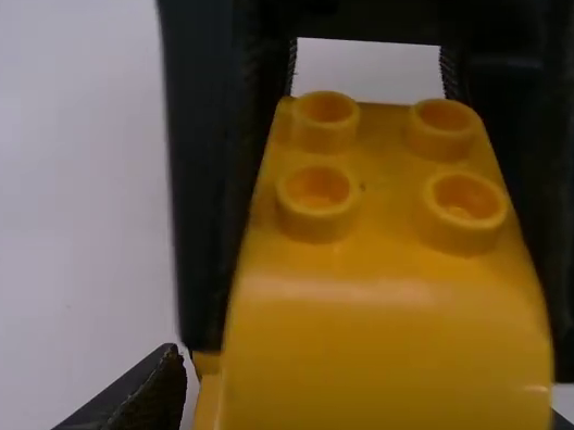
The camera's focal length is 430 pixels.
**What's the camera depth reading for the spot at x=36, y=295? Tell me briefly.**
Looks like 13.3 centimeters.

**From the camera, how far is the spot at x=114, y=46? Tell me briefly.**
Around 24.8 centimeters.

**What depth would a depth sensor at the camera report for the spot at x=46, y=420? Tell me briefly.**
The camera is 10.7 centimeters from the spot at x=46, y=420.

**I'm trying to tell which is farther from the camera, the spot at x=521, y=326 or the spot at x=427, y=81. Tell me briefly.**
The spot at x=427, y=81 lies farther out.

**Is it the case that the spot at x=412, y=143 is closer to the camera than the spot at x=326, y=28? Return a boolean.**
True

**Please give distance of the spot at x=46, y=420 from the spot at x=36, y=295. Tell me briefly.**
About 4.1 centimeters, straight-line.

